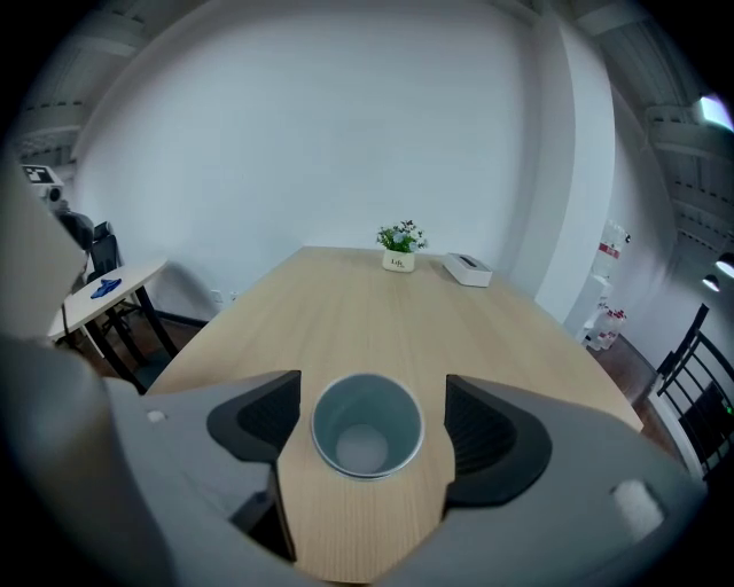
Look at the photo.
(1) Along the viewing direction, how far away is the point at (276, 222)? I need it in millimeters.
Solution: 842 millimeters
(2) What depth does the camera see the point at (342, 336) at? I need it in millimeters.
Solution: 349 millimeters
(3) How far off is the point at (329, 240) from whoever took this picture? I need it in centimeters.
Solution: 89.3 centimeters
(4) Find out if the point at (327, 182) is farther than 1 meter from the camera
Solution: No
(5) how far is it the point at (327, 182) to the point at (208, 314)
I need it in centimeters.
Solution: 143.5 centimeters
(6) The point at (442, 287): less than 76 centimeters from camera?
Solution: Yes
